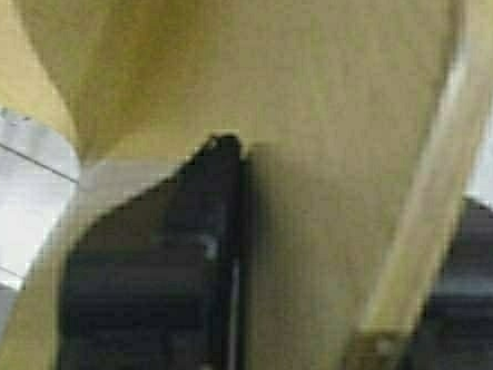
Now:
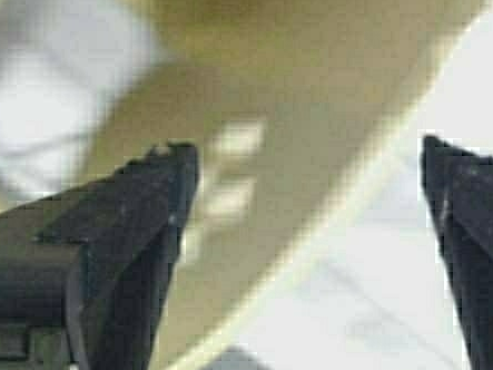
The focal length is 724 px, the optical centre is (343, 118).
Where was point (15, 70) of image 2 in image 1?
out of view
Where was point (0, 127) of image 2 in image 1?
out of view
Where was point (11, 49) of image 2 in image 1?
out of view
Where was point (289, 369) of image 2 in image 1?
out of view
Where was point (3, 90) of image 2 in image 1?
out of view
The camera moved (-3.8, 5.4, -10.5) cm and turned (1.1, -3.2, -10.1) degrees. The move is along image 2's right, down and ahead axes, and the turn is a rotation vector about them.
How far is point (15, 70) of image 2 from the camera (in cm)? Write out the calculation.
In image 1: out of view, so can't triangulate
Estimated depth ≈ 119.3 cm
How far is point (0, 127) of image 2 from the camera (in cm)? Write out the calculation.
In image 1: out of view, so can't triangulate
Estimated depth ≈ 127.2 cm
